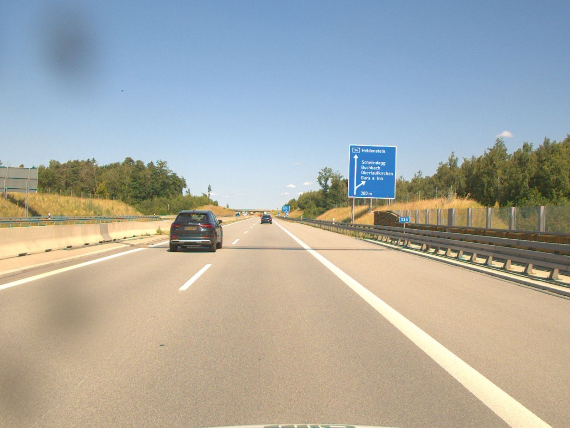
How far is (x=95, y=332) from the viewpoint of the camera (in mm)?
7279

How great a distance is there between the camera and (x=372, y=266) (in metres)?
17.3

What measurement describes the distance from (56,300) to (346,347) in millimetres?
5705

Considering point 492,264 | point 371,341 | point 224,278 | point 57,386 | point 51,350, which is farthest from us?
point 492,264

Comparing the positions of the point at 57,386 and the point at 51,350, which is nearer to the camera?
the point at 57,386

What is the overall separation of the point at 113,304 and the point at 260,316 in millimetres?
2576

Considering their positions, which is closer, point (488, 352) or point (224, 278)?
point (488, 352)

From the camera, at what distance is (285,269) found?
16.1 meters

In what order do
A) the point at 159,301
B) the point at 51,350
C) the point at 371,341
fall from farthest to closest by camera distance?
the point at 159,301, the point at 371,341, the point at 51,350

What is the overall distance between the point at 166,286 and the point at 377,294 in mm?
4360

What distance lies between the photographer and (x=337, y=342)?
698cm

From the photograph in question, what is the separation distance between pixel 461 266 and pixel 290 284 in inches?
284

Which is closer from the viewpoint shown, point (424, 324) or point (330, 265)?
point (424, 324)

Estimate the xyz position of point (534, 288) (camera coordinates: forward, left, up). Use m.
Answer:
(12.42, -5.36, -1.52)

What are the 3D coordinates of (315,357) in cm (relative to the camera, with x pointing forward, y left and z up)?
(630, -34, -149)

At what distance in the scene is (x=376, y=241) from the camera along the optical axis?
31595 millimetres

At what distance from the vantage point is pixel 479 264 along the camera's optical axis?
17518 mm

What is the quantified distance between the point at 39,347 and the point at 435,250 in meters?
18.7

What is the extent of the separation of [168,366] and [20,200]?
61.5 m

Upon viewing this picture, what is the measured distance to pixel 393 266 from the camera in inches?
674

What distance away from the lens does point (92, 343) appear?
670 cm

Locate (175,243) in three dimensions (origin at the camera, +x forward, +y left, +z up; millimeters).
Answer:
(19941, 3801, -958)

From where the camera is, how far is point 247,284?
41.0 feet
